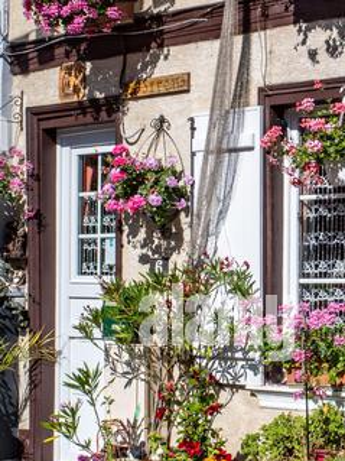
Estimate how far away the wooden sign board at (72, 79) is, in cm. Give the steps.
Edges: (72, 61), (72, 101)
Real size ≈ 33.1 cm
Apparent size = 101 − 61 = 40 px
Focal length ≈ 880 px
Distance from the camera = focal length × real size / apparent size = 880 × 33.1 / 40 = 728.2 cm
